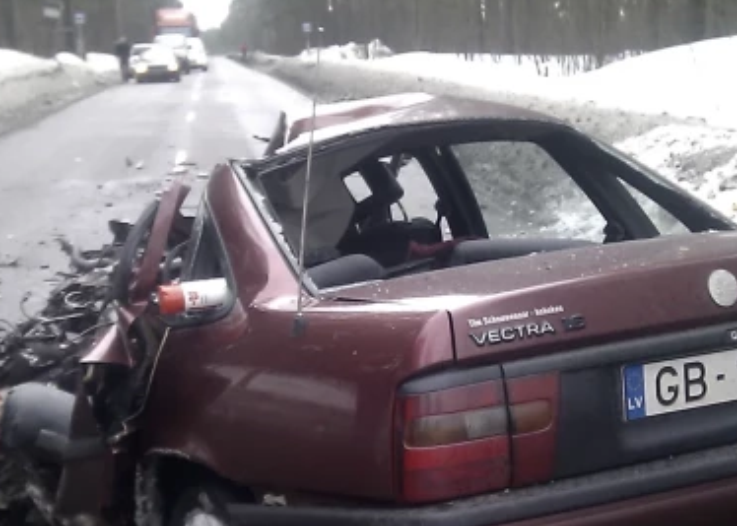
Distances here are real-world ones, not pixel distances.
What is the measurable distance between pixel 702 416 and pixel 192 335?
4.50 feet

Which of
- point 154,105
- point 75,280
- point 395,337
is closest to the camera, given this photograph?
point 395,337

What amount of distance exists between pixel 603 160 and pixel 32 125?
75.1 feet

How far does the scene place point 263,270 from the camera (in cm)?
338

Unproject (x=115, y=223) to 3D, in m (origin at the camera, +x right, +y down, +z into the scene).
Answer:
(-1.21, -0.19, 6.01)

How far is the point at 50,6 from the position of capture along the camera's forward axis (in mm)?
61775

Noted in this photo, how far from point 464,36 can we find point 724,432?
160 feet

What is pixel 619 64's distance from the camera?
26.9 meters

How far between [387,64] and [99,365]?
43.6 meters

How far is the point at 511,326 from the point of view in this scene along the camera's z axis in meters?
2.79

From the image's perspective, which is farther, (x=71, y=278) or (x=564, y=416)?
(x=71, y=278)

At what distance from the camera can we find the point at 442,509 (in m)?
2.70

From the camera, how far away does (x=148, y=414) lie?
142 inches

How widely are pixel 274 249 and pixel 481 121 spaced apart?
3.48ft

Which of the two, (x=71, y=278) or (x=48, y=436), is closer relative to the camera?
(x=48, y=436)

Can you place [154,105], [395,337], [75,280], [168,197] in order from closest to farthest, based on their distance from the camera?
1. [395,337]
2. [168,197]
3. [75,280]
4. [154,105]

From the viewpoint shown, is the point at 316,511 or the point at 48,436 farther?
the point at 48,436

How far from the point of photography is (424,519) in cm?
268

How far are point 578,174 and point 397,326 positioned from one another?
1913mm

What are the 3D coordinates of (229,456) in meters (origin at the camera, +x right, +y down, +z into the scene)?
(-0.35, 0.49, 3.14)

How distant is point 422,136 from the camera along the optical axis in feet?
13.7

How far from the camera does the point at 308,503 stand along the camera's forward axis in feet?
9.62

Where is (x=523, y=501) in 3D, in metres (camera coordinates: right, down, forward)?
(0.34, 0.52, 2.72)
